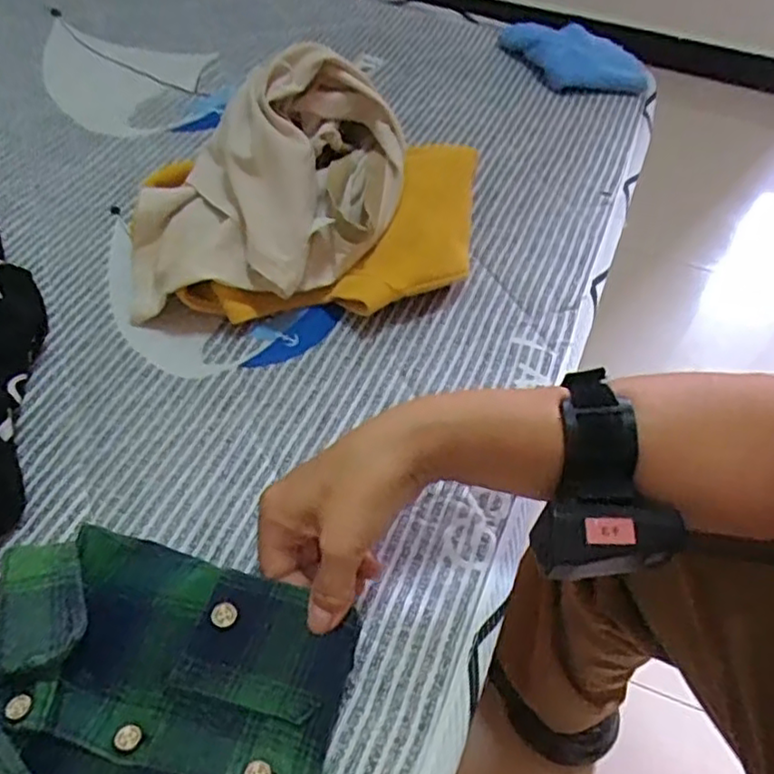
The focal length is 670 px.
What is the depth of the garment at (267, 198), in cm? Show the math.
Edge pixels: (365, 76), (134, 322)
Actual size ≈ 24.5 cm
Size in the image = √((365 − 134)² + (322 − 76)²) = 337 px
Distance = focal length × actual size ÷ size in the image = 670 × 24.5 ÷ 337 = 48.7 cm
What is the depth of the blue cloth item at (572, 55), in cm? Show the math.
Edge pixels: (503, 50), (634, 56)
Actual size ≈ 15.1 cm
Size in the image = √((634 − 503)² + (56 − 50)²) = 131 px
Distance = focal length × actual size ÷ size in the image = 670 × 15.1 ÷ 131 = 77.2 cm
